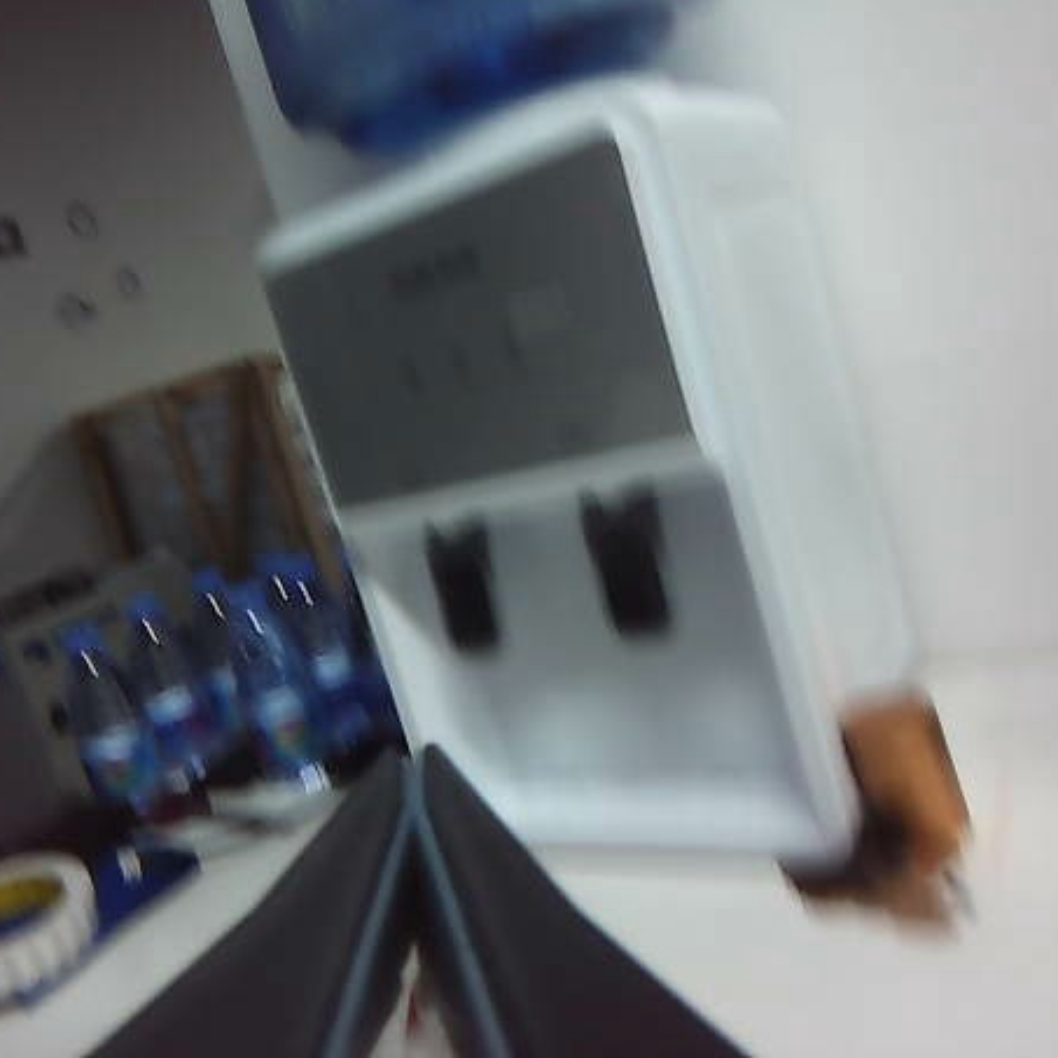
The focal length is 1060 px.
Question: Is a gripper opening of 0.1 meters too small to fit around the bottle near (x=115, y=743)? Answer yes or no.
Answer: no

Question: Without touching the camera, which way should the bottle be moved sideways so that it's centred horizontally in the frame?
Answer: right

